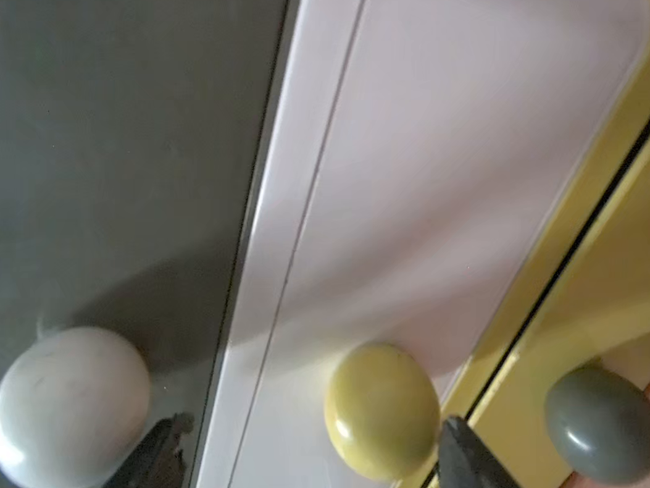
The width across the grey knob at <602, 424> works out to 1 inch.
The range from the camera to the grey knob at <602, 424> is 4 inches.
The direct distance between the white knob at <66, 408> and the grey knob at <602, 424> works out to 5 inches.
